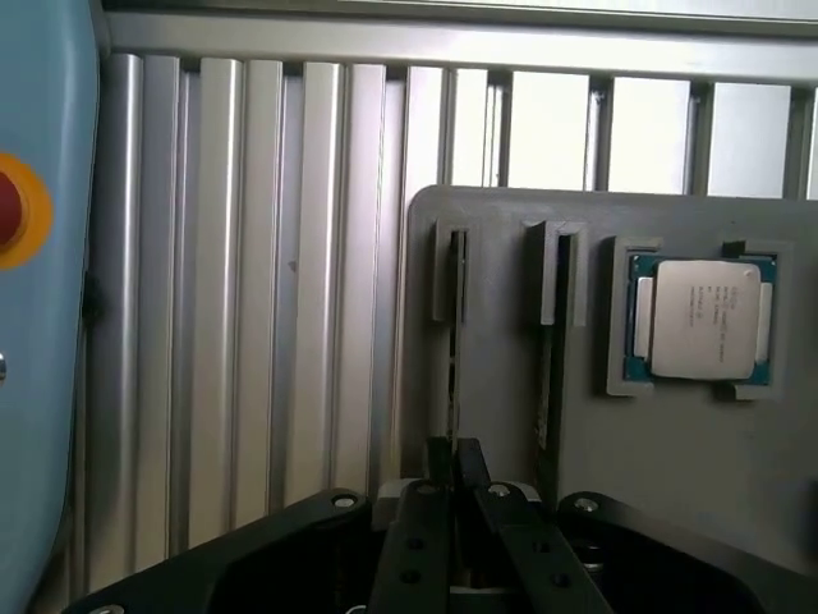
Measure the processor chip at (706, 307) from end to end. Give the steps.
Actual size ≈ 4.2 cm
Opposite edges: (703, 379), (709, 261)
Size in the image = sqrt((709 - 703)^2 + (379 - 261)^2) = 118 px
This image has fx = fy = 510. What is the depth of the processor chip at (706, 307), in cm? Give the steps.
Depth = focal length * actual size / size in the image = 510 * 4.2 / 118 = 18.2 cm
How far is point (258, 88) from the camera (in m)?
0.19
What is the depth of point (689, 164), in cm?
19.9
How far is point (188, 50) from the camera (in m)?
0.19
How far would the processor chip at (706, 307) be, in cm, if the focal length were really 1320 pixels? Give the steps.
Depth = focal length * actual size / size in the image = 1320 * 4.2 / 118 = 47.0 cm
